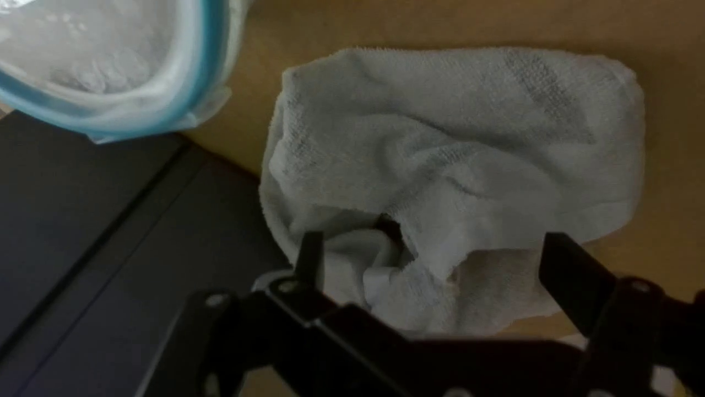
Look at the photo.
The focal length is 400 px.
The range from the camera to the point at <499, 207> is 6.7 inches.
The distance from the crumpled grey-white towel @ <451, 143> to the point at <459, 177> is 0.6 inches.
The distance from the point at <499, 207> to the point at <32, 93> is 7.8 inches.
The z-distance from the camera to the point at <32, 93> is 6.4 inches.
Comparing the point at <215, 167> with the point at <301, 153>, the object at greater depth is the point at <215, 167>.
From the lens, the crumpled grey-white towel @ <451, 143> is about 7.1 inches away.
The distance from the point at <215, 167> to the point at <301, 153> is 4.9 inches.
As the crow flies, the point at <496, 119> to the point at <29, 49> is 7.4 inches.
